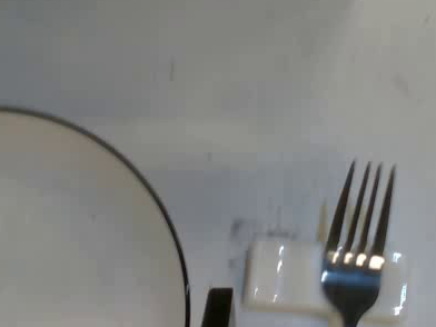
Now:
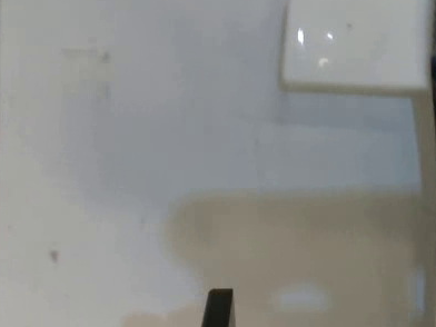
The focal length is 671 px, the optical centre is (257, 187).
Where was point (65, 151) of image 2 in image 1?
out of view
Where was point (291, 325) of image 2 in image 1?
out of view
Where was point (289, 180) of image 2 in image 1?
out of view
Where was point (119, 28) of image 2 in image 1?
out of view
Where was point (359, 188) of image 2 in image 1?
out of view
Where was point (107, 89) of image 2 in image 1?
out of view
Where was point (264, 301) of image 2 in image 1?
out of view
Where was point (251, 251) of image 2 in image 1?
out of view
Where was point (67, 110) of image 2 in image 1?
out of view
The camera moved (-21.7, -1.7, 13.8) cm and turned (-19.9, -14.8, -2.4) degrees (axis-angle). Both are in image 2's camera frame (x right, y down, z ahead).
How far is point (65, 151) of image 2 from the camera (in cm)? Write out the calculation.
Same point in image 1: out of view, so can't triangulate
Depth by eye: about 25.3 cm
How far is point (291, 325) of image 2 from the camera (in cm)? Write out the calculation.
Same point in image 1: out of view, so can't triangulate
Depth by eye: about 23.7 cm
